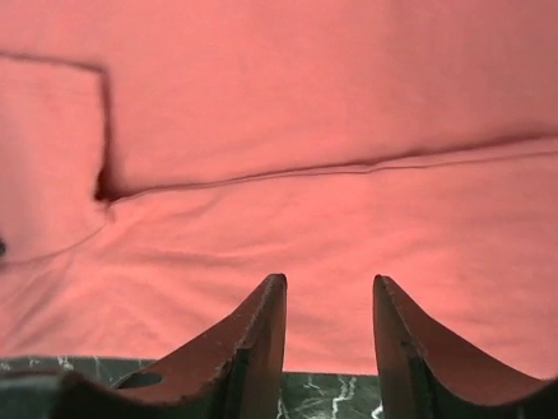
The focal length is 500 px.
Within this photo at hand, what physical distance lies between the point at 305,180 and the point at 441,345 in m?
0.183

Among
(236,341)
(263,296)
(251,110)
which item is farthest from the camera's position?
(251,110)

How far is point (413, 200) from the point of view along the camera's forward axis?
0.786ft

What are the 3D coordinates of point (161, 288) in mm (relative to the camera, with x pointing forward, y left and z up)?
(344, 78, -53)

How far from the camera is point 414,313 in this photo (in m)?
0.109

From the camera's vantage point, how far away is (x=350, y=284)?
0.271 meters

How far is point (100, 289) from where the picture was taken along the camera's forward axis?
37.6 centimetres

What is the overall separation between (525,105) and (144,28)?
210 millimetres

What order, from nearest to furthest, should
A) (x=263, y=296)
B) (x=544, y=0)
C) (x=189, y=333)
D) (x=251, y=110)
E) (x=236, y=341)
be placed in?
(x=236, y=341) < (x=263, y=296) < (x=544, y=0) < (x=251, y=110) < (x=189, y=333)

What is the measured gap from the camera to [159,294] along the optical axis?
1.139 feet

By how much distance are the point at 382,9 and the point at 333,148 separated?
0.069 meters

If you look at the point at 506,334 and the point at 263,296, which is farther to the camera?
the point at 506,334

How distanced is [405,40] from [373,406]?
0.685ft

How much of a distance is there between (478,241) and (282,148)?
0.111 meters

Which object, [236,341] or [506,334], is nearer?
[236,341]

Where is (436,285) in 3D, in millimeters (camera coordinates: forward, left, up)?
(247, -80, -39)

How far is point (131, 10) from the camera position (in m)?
0.296

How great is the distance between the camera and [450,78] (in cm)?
21.9

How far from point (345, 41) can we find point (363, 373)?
7.20 inches

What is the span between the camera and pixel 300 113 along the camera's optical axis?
0.849 feet

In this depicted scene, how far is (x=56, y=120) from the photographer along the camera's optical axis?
0.349 meters

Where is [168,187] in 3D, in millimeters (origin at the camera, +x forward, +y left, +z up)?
(315, 67, 13)

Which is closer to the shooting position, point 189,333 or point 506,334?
point 506,334
